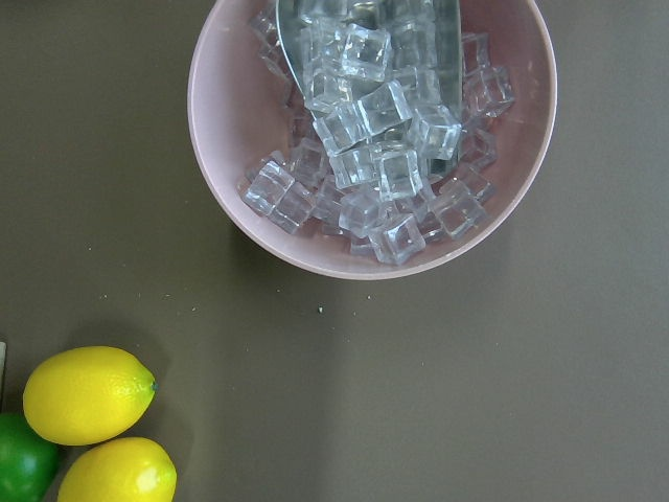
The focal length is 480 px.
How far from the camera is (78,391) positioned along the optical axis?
0.33 metres

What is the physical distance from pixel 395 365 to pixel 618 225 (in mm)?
185

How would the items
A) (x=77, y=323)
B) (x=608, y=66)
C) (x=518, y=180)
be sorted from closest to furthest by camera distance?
1. (x=518, y=180)
2. (x=608, y=66)
3. (x=77, y=323)

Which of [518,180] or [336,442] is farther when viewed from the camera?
[336,442]

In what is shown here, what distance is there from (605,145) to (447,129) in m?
0.15

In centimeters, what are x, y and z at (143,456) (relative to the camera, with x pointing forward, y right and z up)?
(33.5, -13.3, -14.4)

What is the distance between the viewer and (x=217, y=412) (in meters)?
0.37

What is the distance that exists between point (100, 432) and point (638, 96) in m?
0.44

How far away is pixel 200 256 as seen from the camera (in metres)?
0.37

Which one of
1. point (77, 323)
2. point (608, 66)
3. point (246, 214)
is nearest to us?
point (246, 214)

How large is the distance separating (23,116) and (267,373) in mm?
287

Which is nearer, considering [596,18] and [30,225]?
[596,18]

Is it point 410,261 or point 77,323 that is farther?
point 77,323

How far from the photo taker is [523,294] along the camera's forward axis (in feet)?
1.13

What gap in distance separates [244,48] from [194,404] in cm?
26.2

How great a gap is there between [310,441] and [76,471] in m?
0.16

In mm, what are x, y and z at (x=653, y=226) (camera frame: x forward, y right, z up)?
(334, 220, 16)

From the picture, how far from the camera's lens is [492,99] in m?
0.29

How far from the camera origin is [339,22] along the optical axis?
27.4 cm

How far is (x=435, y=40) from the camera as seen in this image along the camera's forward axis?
26.9 centimetres

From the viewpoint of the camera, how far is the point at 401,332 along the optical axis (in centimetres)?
35.6

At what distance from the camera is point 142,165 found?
380 mm

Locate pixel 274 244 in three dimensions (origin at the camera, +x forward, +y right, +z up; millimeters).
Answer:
(274, -35, 3)
